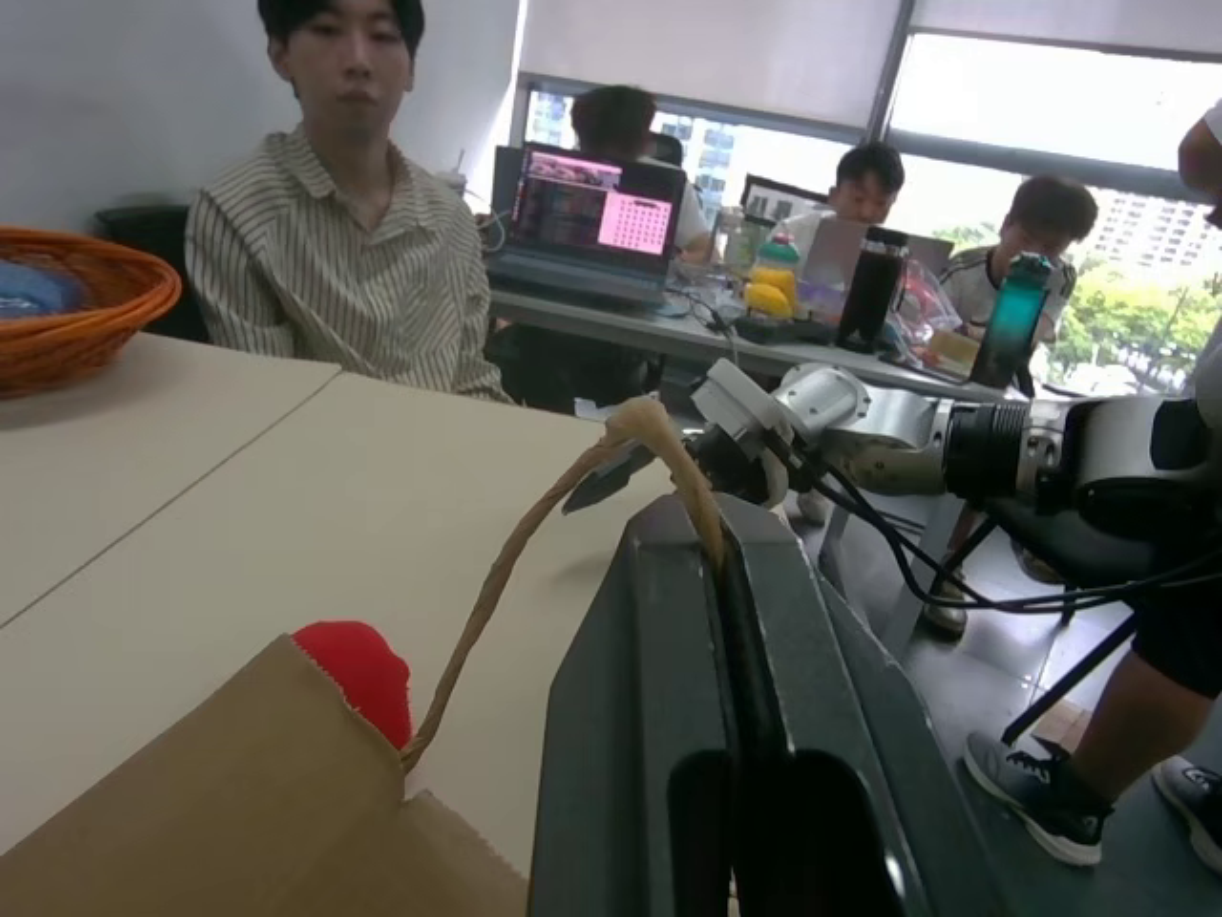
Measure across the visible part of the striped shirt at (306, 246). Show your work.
Actual span ≈ 36.8 cm
Opposite edges: (190, 222), (487, 284)
Span in the image = √((487 − 190)² + (284 − 222)²) = 303 px
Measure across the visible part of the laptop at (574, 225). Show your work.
Actual span ≈ 28.7 cm
Opposite edges: (511, 215), (673, 241)
Span in the image = √((673 − 511)² + (241 − 215)²) = 164 px
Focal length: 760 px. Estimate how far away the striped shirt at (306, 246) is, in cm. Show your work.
Distance from the camera = focal length × actual span ÷ span in the image = 760 × 36.8 ÷ 303 = 92.3 cm
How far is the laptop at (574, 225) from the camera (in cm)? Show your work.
Distance from the camera = focal length × actual span ÷ span in the image = 760 × 28.7 ÷ 164 = 133.0 cm
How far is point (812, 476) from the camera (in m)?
0.475
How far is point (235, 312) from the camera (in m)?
0.889
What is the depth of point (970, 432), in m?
0.445
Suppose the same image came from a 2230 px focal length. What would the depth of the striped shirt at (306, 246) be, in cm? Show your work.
Distance from the camera = focal length × actual span ÷ span in the image = 2230 × 36.8 ÷ 303 = 270.8 cm
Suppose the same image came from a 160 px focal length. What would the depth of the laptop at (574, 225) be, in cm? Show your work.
Distance from the camera = focal length × actual span ÷ span in the image = 160 × 28.7 ÷ 164 = 28.0 cm
